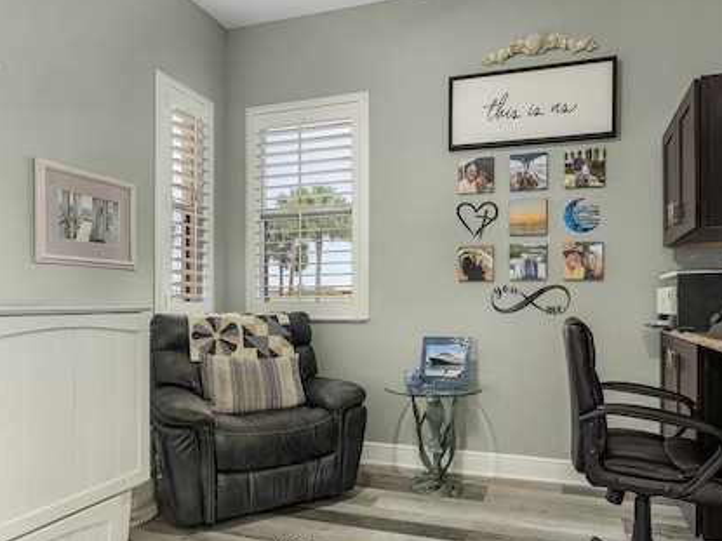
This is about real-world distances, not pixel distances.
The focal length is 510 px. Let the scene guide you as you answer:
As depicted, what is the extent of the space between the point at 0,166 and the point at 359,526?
231 cm

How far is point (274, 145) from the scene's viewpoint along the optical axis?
3886 mm

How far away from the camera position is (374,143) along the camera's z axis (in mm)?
3558

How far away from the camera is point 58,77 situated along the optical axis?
106 inches

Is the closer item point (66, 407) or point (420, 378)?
point (66, 407)

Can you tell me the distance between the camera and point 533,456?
304 cm

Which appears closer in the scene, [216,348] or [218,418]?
[218,418]

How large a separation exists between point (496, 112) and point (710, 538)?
8.45 ft

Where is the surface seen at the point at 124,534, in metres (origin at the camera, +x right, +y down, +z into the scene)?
(-1.00, 1.13, 2.19)

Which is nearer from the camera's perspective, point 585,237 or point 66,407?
point 66,407

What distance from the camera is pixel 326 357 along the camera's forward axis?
3.61 metres

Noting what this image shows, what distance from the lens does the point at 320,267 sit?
3.67 meters

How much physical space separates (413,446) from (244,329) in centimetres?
134

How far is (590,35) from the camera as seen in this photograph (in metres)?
3.10

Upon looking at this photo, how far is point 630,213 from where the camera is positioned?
2.94 metres

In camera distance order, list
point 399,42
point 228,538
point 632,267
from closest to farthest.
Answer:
1. point 228,538
2. point 632,267
3. point 399,42

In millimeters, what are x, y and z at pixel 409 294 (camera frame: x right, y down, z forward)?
(333, 170, 3415)

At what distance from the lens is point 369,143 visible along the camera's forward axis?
3565 millimetres

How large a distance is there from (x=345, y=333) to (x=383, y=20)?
2134mm

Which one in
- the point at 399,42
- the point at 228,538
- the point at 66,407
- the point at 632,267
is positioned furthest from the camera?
the point at 399,42

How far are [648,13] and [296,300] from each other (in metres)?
2.82

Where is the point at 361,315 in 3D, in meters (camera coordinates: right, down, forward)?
(0.01, 0.32, 3.52)

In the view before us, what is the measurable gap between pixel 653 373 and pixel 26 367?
9.96ft
